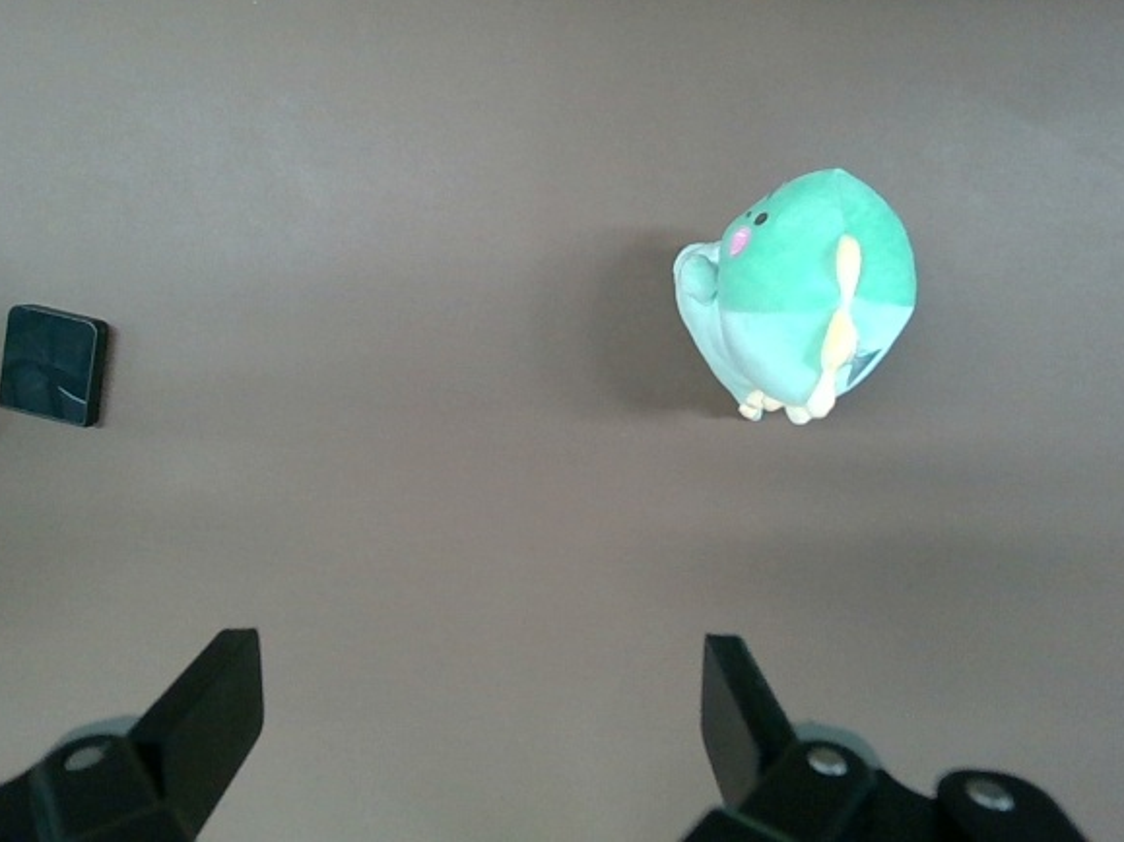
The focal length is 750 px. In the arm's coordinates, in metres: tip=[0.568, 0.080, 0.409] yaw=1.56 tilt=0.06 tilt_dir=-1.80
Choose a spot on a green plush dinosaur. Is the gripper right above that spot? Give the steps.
Green plush dinosaur: pixel (794, 303)
Where the gripper would land: (553, 402)
Gap right in the picture ≈ 0.131 m
Gap up in the picture ≈ 0.073 m
Picture right, in the arm's axes = (cos(yaw), sin(yaw)) = (cos(1.56), sin(1.56)) = (0.011, 1.000)
Picture up, in the arm's axes = (-sin(yaw), cos(yaw)) = (-1.000, 0.011)
Move = gap right * picture right + gap up * picture up = 0.131 * (0.011, 1.000) + 0.073 * (-1.000, 0.011) = (-0.072, 0.132) m
Goal = tip + move = (0.568, 0.080) + (-0.072, 0.132) = (0.496, 0.212) m
Distance to move = sqrt((-0.072)^2 + 0.132^2) = 0.150 m
Lined up (within 0.02 m)? 0.150 >= 0.02, so no
